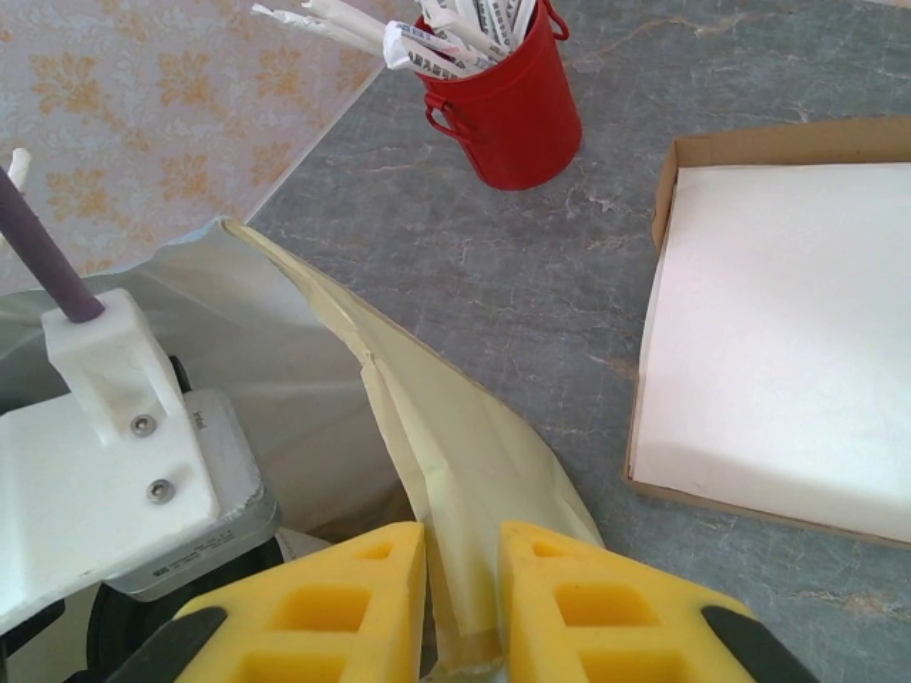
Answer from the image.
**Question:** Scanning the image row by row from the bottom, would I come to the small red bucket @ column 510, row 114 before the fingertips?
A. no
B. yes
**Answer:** A

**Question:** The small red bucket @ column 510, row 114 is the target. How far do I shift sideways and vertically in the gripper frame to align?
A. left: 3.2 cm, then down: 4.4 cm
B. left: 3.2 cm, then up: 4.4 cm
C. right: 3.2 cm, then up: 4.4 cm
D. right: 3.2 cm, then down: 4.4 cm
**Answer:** C

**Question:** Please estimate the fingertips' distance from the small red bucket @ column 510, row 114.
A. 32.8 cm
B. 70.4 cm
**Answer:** A

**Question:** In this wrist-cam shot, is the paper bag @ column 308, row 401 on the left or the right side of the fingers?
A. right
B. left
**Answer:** B

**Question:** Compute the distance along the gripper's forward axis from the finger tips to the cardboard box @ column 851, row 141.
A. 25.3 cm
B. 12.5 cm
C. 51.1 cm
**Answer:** A

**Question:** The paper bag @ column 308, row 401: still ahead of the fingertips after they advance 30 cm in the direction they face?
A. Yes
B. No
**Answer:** B

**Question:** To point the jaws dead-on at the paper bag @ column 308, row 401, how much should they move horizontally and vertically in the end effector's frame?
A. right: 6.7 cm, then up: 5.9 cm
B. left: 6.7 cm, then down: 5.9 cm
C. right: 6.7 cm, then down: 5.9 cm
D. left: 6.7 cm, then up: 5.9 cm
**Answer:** B

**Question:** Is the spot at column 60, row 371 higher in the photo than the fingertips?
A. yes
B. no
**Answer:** A

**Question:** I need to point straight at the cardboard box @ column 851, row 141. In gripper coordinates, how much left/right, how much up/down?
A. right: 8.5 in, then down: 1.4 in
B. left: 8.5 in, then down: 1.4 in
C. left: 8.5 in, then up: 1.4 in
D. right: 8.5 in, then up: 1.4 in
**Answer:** D

